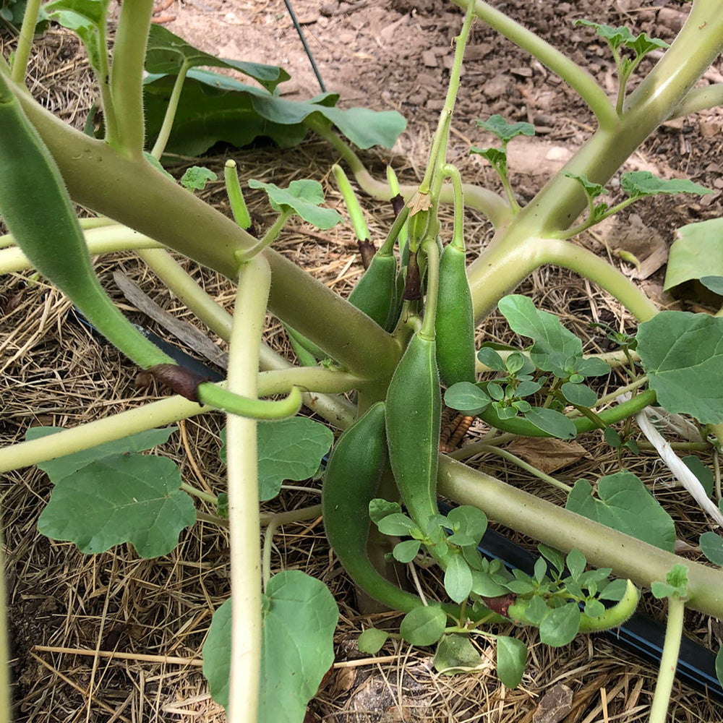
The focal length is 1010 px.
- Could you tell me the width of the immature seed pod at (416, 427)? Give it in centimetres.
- About 2.0 centimetres across.
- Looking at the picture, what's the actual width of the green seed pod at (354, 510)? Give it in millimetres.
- Somewhere near 19 millimetres.
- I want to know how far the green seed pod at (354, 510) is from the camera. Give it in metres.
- Roughly 0.408 metres from the viewpoint.
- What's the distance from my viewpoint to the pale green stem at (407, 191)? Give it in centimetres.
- Maybe 54.6 centimetres.
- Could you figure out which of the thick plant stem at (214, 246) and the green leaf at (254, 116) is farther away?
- The green leaf, it's more distant.
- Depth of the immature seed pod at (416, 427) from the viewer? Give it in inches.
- 15.1 inches or so.
